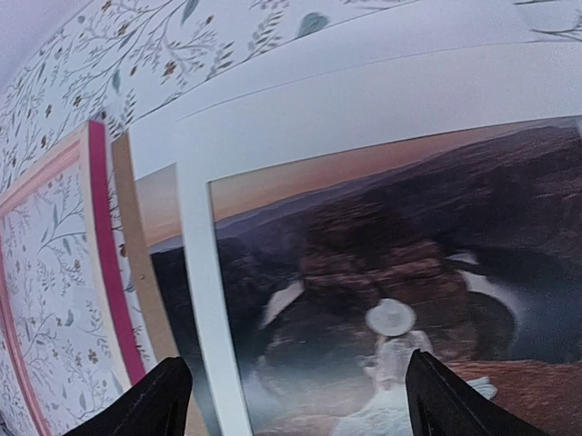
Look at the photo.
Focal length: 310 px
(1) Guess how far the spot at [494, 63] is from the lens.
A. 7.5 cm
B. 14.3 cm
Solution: B. 14.3 cm
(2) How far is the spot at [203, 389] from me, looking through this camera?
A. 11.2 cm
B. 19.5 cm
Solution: B. 19.5 cm
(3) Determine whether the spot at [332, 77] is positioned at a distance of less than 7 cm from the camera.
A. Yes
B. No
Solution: B. No
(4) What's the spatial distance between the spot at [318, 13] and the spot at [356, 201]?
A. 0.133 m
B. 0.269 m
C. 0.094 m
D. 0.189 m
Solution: A. 0.133 m
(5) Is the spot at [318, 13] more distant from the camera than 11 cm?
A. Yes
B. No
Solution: A. Yes
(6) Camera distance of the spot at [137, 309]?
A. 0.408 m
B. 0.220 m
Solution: B. 0.220 m
